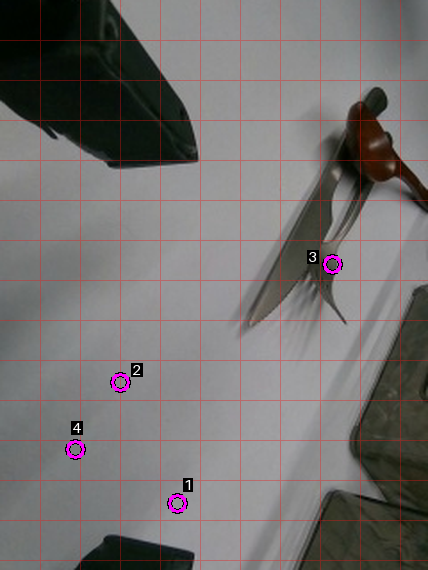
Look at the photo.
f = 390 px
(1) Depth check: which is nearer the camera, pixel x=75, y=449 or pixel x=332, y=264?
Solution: pixel x=75, y=449
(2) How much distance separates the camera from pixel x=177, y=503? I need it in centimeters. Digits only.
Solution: 13.8
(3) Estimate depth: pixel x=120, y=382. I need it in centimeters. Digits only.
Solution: 13.5
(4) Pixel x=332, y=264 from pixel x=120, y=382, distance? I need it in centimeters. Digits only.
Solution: 14.1
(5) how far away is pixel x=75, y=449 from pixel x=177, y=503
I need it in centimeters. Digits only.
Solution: 4.5
